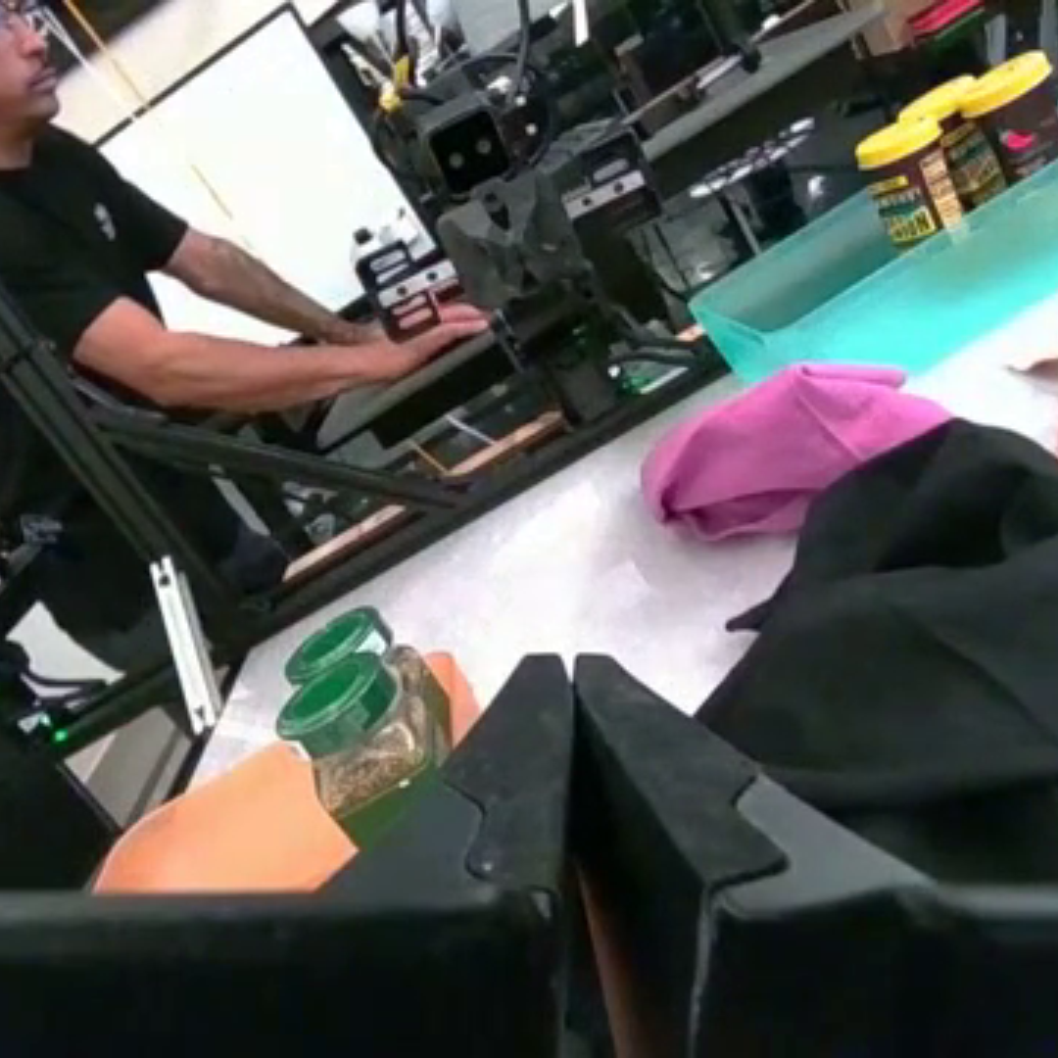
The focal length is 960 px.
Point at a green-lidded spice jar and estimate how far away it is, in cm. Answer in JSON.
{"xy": [360, 721], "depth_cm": 33.1}
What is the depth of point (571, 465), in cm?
75.9
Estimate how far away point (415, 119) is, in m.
0.596
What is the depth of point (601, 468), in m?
0.713
